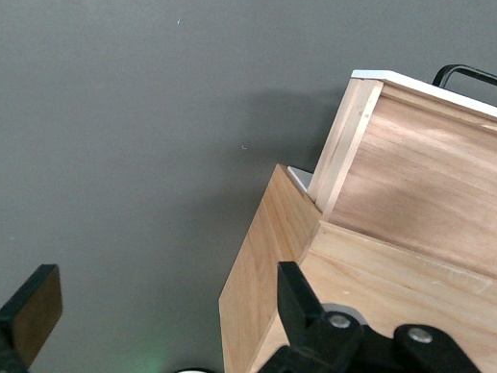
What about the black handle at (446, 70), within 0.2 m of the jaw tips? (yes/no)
No.

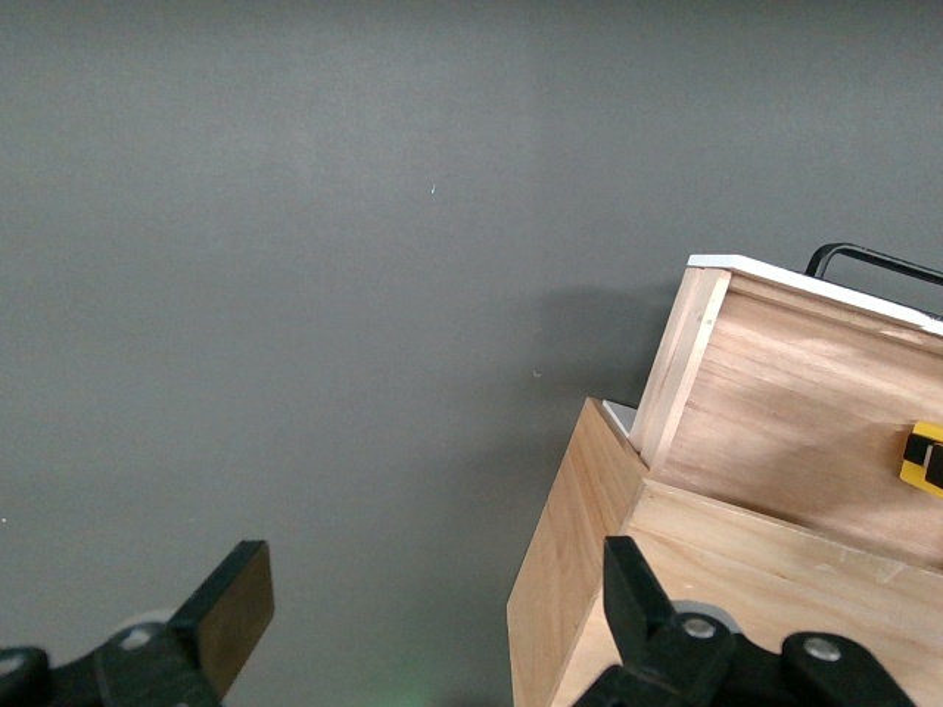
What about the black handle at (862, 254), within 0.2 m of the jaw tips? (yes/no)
No.

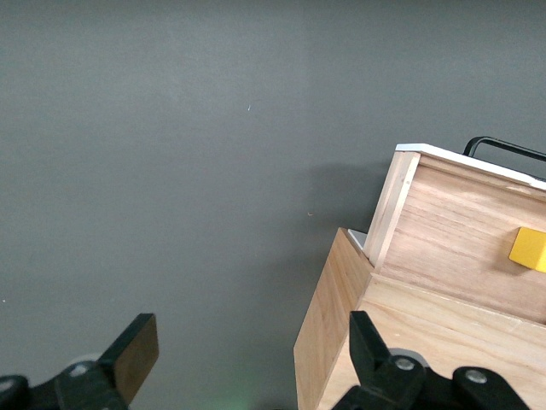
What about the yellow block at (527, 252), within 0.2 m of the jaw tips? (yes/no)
No.

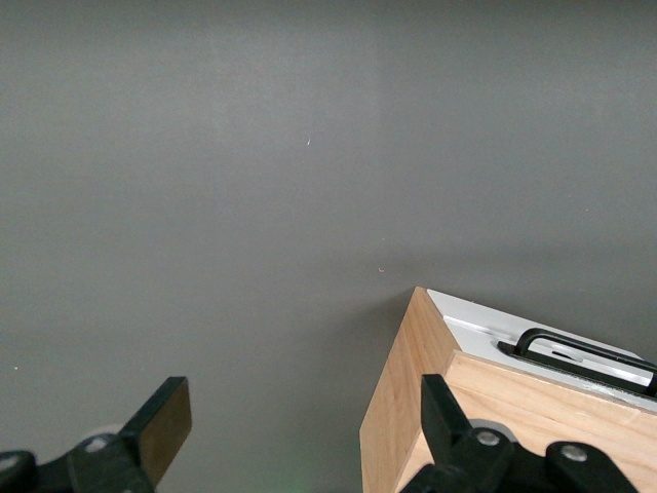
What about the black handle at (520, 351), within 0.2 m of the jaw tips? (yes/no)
No.

